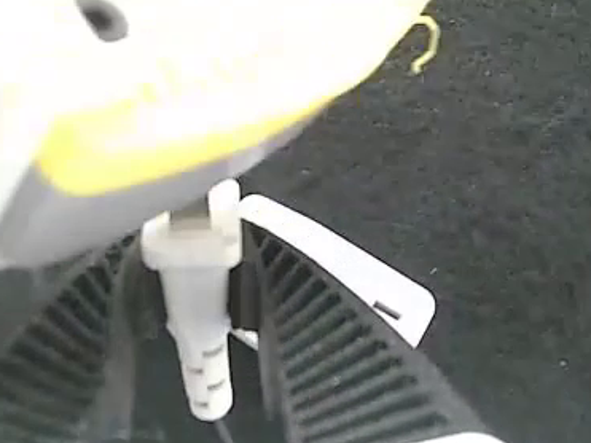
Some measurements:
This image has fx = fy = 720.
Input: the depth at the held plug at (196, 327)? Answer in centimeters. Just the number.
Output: 12.3
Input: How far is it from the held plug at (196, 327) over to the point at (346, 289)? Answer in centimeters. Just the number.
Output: 2.8
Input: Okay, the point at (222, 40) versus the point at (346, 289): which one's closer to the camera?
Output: point at (222, 40)
